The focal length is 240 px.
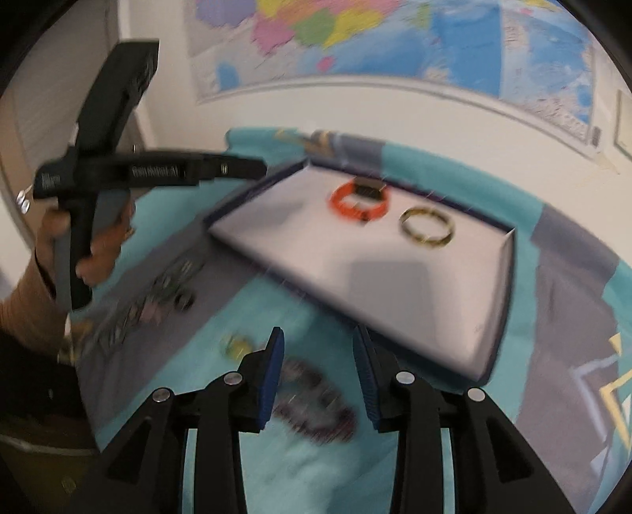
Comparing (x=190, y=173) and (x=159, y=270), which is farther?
(x=159, y=270)

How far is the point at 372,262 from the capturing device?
0.718 feet

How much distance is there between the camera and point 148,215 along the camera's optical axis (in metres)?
0.338

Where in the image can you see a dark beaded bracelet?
(316, 399)

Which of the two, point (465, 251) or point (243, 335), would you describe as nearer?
point (243, 335)

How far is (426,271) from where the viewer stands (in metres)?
0.205

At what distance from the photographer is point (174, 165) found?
0.106m

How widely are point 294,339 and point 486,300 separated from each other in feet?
0.556

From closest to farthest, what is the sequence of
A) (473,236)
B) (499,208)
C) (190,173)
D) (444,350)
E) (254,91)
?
(190,173) < (444,350) < (473,236) < (499,208) < (254,91)

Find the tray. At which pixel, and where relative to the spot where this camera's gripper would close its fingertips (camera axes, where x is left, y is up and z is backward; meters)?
[316, 250], offset (0.002, 0.058, -0.106)

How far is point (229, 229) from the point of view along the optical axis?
0.268 m

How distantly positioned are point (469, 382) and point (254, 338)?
0.508 feet

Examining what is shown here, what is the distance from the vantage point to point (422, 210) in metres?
0.256

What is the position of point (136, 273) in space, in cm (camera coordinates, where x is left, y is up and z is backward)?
(22.5, 0.0, -24.1)

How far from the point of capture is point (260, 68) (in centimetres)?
36.2

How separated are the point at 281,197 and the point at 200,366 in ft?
0.755

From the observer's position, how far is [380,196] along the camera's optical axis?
27.1 cm

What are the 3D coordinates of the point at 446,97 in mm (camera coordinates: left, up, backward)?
(-172, 236, -225)

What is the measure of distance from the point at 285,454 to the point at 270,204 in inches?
10.78
